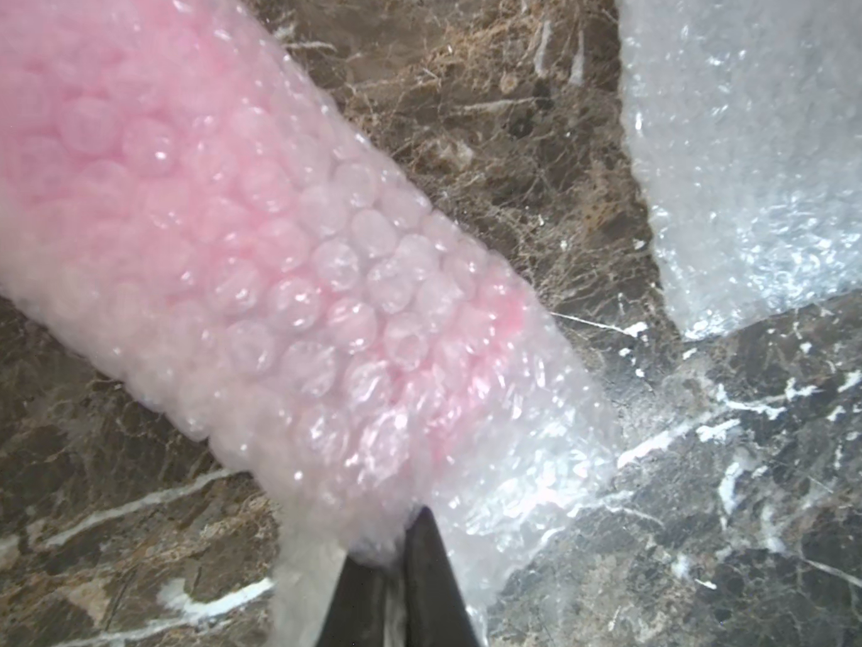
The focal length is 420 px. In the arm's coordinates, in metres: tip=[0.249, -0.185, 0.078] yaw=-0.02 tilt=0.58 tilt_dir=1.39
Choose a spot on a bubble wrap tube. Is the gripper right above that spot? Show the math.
Bubble wrap tube: pixel (812, 36)
Going straight down, the gripper lands at: (376, 450)
Gap right in the picture ≈ 0.179 m
Gap up in the picture ≈ 0.154 m
Picture right, in the arm's axes = (cos(yaw), sin(yaw)) = (cos(-0.02), sin(-0.02)) = (1.000, -0.020)
Picture up, in the arm's axes = (-sin(yaw), cos(yaw)) = (0.020, 1.000)
Move = gap right × picture right + gap up × picture up = 0.179 × (1.000, -0.020) + 0.154 × (0.020, 1.000) = (0.182, 0.150) m
Target = tip + move = (0.249, -0.185) + (0.182, 0.150) = (0.431, -0.035) m
Distance to move = √(0.182² + 0.150²) = 0.236 m
Lined up (within 0.02 m)? 0.236 ≥ 0.02, so no
